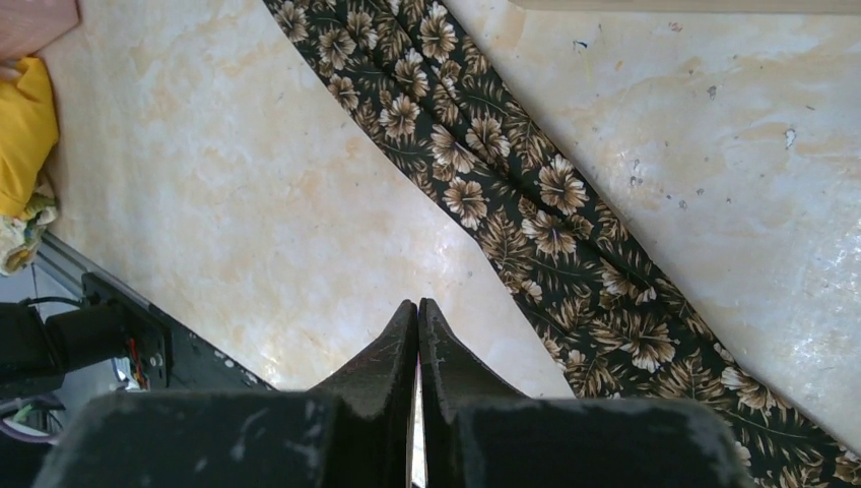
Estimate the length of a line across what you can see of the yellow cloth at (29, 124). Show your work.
Actual size ≈ 15.9 cm
Edges: (29, 58), (29, 200)
Apparent size = 200 - 58 = 142 px
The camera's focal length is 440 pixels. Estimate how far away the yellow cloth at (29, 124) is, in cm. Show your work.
Depth = focal length × actual size / apparent size = 440 × 15.9 / 142 = 49.3 cm
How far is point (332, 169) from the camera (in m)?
0.277
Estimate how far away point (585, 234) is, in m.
0.193
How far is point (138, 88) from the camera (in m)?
0.393
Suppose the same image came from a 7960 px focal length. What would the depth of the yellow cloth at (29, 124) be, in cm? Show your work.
Depth = focal length × actual size / apparent size = 7960 × 15.9 / 142 = 891.3 cm
